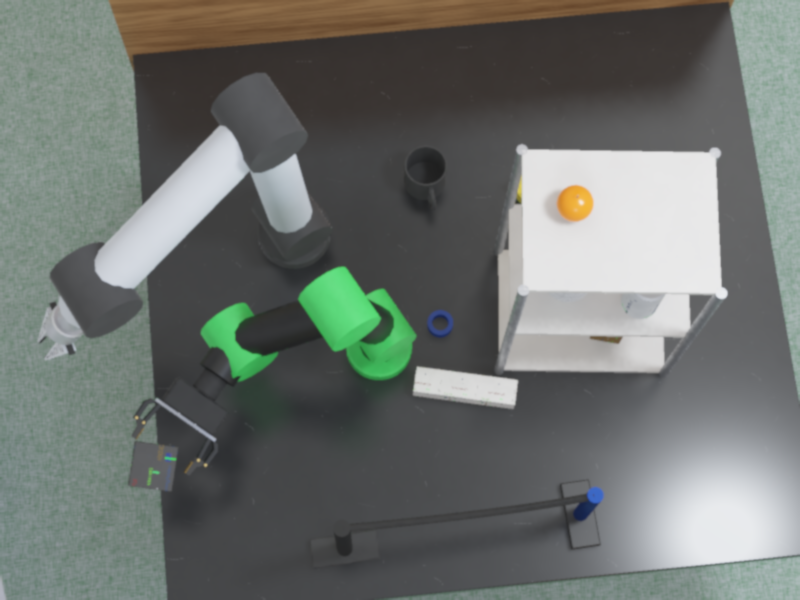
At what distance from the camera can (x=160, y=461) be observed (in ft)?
9.205

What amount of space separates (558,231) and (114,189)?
157.6 centimetres

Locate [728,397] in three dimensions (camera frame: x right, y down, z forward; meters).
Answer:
(0.629, 0.187, 3.110)

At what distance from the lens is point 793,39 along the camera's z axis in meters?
4.013

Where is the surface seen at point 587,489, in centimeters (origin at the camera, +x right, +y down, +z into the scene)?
(35.1, 35.5, 304.2)

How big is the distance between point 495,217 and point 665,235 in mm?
632

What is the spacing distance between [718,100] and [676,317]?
62.2cm

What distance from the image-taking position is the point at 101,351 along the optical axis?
376.9 centimetres

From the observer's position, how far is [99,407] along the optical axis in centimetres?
373.2

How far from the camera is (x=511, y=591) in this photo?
3.629 m

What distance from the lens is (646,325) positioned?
285.8cm

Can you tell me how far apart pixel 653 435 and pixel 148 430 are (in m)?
1.232

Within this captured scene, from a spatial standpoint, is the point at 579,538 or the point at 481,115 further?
the point at 481,115

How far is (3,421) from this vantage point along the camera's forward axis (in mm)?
3720

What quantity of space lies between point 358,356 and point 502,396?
0.283 metres

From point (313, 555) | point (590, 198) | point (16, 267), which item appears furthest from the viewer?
point (16, 267)

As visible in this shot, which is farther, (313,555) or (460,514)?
(313,555)

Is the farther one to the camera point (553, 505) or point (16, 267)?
point (16, 267)

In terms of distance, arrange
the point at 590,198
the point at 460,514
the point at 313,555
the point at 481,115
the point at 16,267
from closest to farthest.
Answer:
the point at 590,198
the point at 460,514
the point at 313,555
the point at 481,115
the point at 16,267

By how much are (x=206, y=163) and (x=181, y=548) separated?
81.3 centimetres

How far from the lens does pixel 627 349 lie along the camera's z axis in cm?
312.2

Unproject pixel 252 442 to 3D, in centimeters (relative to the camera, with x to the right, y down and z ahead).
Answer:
(-27.9, 27.0, 307.3)

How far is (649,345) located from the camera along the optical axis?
312.5 cm
